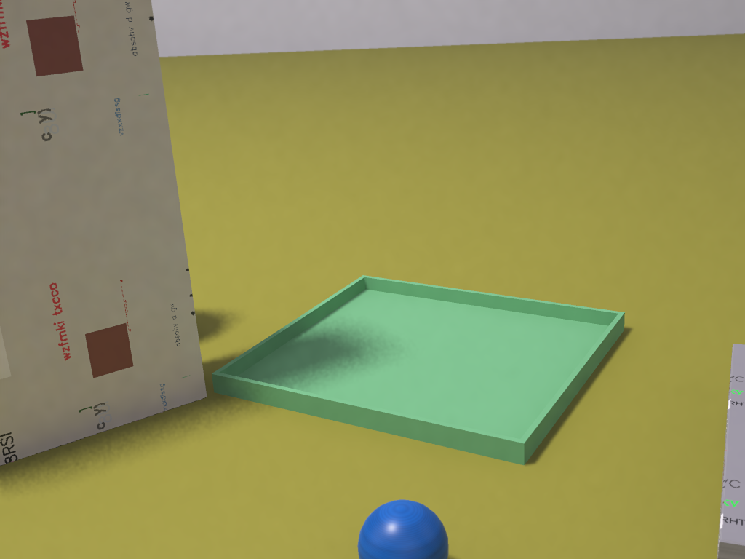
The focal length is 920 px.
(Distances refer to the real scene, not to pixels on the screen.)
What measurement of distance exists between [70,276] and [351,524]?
0.212m

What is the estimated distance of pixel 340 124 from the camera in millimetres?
1420

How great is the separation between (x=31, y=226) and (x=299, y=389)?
7.52 inches

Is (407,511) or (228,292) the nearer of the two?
(407,511)

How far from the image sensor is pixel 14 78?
0.477 meters

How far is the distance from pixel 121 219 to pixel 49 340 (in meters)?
0.080

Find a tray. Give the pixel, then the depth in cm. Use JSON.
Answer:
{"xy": [430, 364], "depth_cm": 61.0}

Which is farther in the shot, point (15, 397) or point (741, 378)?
point (15, 397)

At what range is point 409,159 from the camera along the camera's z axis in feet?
3.863

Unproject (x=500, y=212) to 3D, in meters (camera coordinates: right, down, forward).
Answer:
(0.129, -0.067, 0.932)

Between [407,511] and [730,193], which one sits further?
[730,193]

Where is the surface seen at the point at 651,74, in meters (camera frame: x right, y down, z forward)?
(0.510, -0.374, 1.683)

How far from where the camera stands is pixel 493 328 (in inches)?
25.88

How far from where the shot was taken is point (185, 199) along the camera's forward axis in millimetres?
1060

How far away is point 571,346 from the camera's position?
2.042ft

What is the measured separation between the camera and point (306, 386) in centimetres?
59.1

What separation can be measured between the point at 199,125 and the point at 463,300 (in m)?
0.899

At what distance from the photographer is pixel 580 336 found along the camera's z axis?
2.085 feet
